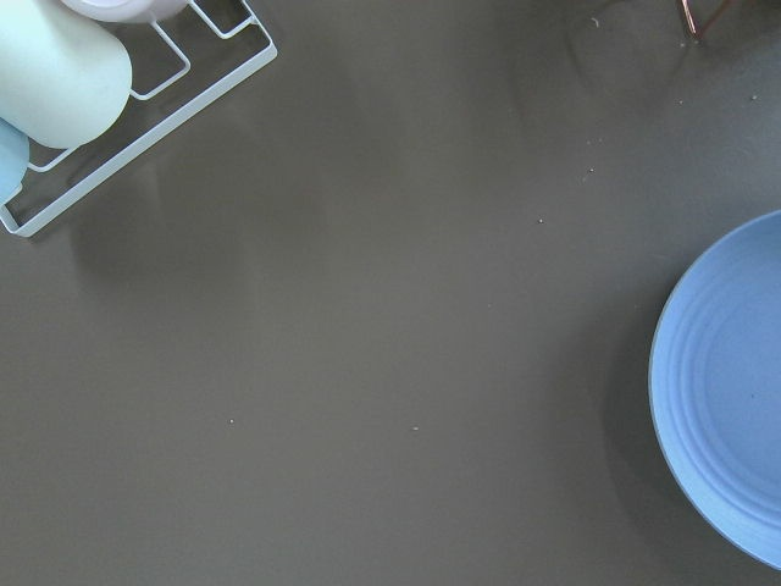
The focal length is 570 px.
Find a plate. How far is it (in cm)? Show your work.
Location: (714, 372)
Edge pixels: (715, 243), (715, 528)
Apparent size = 528 − 243 = 285 px
Actual size ≈ 17.1 cm
Depth = focal length × actual size / apparent size = 570 × 17.1 / 285 = 34.2 cm
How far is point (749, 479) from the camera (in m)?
0.35
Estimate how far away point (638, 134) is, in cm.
38.5
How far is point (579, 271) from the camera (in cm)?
37.8
